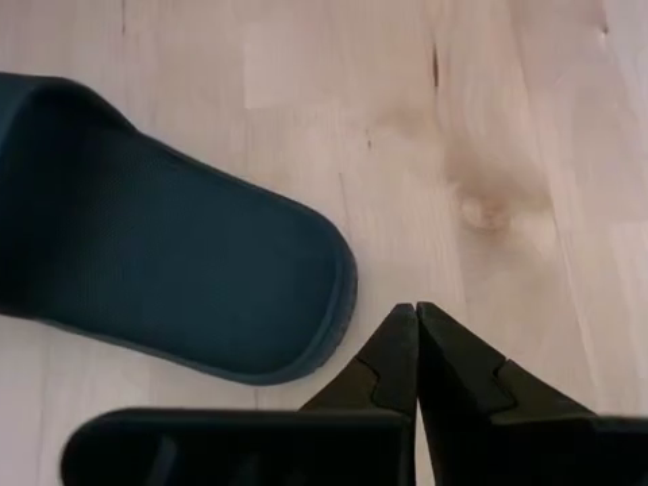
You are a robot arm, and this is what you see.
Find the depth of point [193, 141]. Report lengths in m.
That's 0.225 metres.
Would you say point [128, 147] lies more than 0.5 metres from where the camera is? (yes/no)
No
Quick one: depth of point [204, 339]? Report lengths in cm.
16.8 centimetres.
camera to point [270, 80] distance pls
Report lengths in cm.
Roughly 22.9 centimetres.
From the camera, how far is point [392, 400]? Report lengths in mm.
About 60 millimetres from the camera.
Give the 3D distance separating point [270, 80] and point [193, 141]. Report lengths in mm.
Roughly 50 millimetres.
